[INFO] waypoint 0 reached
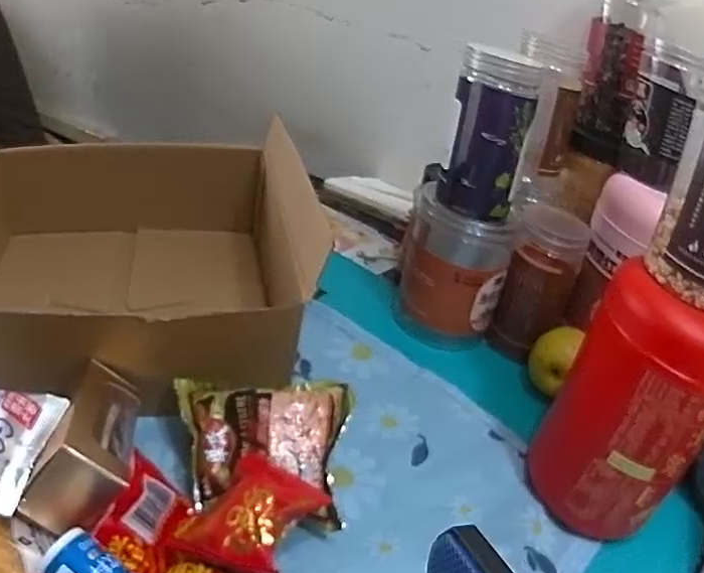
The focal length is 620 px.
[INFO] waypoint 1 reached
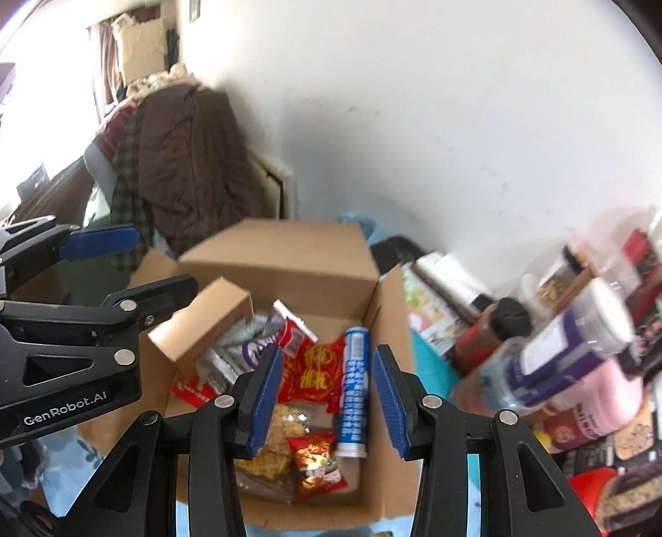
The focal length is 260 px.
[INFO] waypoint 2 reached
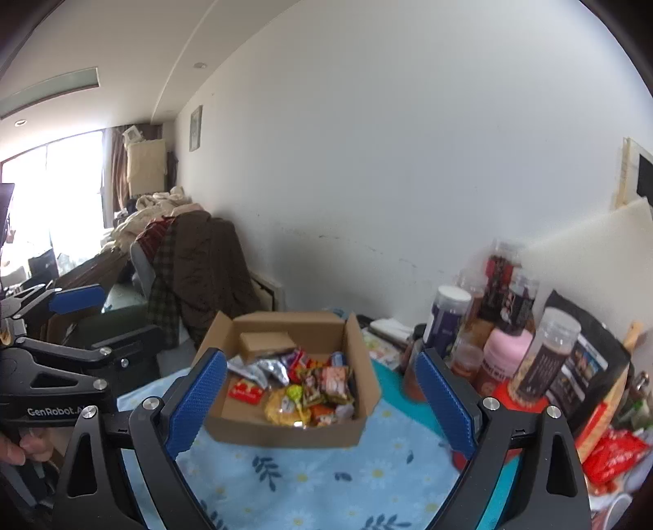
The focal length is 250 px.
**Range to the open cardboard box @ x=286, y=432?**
286 millimeters

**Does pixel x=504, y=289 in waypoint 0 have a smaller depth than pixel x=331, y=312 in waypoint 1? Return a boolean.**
False

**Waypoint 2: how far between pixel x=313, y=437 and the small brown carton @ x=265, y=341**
196 millimeters

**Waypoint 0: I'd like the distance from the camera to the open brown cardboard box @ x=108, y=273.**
476 millimeters

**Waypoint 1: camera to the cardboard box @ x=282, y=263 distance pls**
281 millimeters

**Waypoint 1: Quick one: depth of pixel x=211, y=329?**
207 millimeters

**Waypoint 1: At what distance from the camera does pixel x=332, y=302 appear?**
310 millimeters

